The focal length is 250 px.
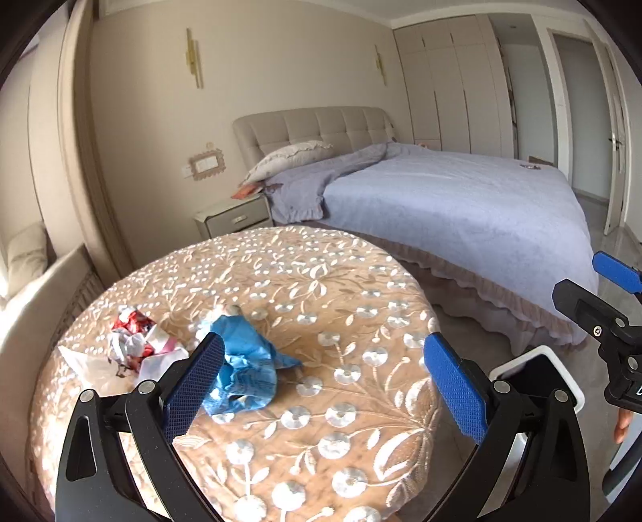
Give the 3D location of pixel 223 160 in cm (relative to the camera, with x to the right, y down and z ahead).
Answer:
(-77.2, -84.4, 167.9)

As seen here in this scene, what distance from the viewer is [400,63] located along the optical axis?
99.25 inches

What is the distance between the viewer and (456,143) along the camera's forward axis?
2663 mm

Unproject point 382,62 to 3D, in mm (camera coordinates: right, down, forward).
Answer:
(778, -2703, 2320)

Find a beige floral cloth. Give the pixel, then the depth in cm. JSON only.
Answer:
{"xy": [321, 289], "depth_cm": 34.6}

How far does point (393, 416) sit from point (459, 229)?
72.8 centimetres

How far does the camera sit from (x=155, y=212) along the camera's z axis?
145.9cm

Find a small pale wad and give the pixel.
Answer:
(231, 309)

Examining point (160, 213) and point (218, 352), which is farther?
point (160, 213)

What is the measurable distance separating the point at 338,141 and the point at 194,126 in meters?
1.32

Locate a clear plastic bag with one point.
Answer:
(96,361)

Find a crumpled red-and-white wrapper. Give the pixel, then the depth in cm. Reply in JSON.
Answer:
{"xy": [135, 335], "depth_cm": 24.8}

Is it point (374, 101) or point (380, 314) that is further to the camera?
point (374, 101)

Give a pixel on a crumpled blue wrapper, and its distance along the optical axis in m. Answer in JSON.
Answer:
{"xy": [249, 363], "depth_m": 0.173}

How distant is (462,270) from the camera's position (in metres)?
0.76

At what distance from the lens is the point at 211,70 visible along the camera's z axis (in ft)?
4.33

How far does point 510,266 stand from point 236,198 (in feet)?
5.64

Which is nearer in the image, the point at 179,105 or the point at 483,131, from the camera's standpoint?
the point at 179,105

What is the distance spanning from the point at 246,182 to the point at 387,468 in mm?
1729

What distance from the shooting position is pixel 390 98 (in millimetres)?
2592

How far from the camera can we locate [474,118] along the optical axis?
7.473 feet

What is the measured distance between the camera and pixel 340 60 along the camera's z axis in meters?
1.98
